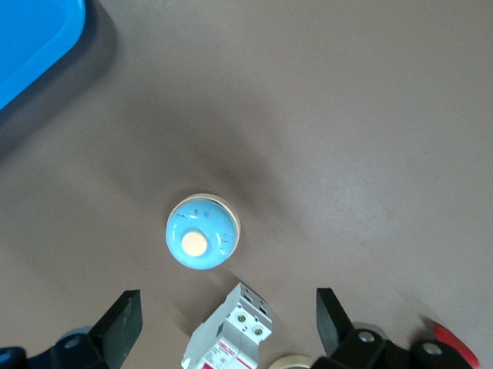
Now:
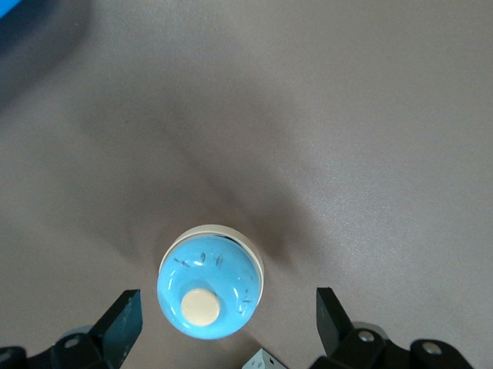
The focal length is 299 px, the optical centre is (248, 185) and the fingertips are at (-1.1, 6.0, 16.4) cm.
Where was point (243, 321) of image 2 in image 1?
[224, 257]
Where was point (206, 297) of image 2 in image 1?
[198, 237]
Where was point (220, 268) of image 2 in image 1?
[207, 219]
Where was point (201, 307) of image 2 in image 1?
[195, 243]
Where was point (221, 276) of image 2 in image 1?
[208, 224]
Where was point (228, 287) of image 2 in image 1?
[212, 232]
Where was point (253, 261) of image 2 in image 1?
[231, 216]
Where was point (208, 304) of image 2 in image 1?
[199, 242]
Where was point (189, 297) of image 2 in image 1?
[187, 236]
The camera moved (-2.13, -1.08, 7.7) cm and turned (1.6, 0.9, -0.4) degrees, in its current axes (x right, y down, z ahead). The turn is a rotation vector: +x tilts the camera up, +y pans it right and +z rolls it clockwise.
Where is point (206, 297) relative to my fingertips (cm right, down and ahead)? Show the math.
Same point in image 1: (198, 237)
Lens distortion: small
Without the rotation = (198, 237) rotated by (-1.6, -0.9, 0.4) degrees = (192, 245)
Disparity in y = 245 - 297 = -52 px
Pixels from centre = 245 - 185 = 60 px
Depth = (focal length * move down - pixels from centre * move ahead) / disparity = (299 * (-1.08) - 60 * 7.7) / (-52) = (-322.92 - 462) / (-52) = -784.92 / (-52) = 15.1 cm
Right of the camera = (x - centre x) * depth / focal length = (206 - 248) * 15.1 / 299 = -2.1 cm
Down from the camera = (y - centre y) * depth / focal length = (297 - 185) * 15.1 / 299 = 5.7 cm
Offset = (right, down, depth) - fingertips = (-2.1, 5.7, 15.1) - (-1.1, 6.0, 16.4) = (-1.0, -0.3, -1.3) cm
Would closing now pinch that exact spot? yes
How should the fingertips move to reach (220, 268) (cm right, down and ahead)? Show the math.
Same point in image 1: (207, 219)
Lens distortion: small
Without the rotation = (207, 219) rotated by (-1.6, -0.9, 0.4) degrees = (202, 227)
Disparity in y = 227 - 268 = -41 px
Pixels from centre = 227 - 185 = 42 px
Depth = (focal length * move down - pixels from centre * move ahead) / disparity = (299 * (-1.08) - 42 * 7.7) / (-41) = (-322.92 - 323.4) / (-41) = -646.32 / (-41) = 15.8 cm
Right of the camera = (x - centre x) * depth / focal length = (220 - 248) * 15.8 / 299 = -1.5 cm
Down from the camera = (y - centre y) * depth / focal length = (268 - 185) * 15.8 / 299 = 4.4 cm
Offset = (right, down, depth) - fingertips = (-1.5, 4.4, 15.8) - (-1.1, 6.0, 16.4) = (-0.4, -1.6, -0.6) cm
Would closing now pinch that exact spot? maybe
